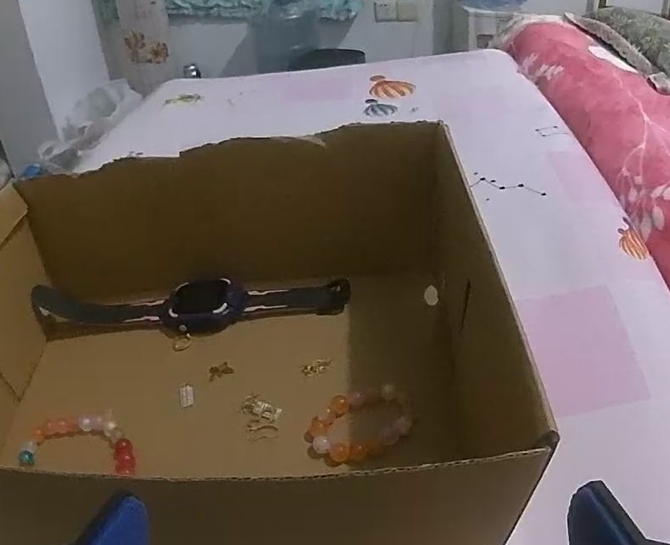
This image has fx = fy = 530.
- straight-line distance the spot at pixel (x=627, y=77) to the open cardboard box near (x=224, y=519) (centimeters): 69.8
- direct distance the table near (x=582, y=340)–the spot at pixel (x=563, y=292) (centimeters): 4.4
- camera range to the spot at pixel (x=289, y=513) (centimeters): 15.4
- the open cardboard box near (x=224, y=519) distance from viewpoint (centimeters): 15.8
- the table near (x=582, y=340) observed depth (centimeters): 29.5
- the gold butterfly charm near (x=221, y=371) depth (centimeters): 31.0
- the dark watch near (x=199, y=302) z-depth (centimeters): 34.1
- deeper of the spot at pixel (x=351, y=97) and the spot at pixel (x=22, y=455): spot at pixel (x=351, y=97)
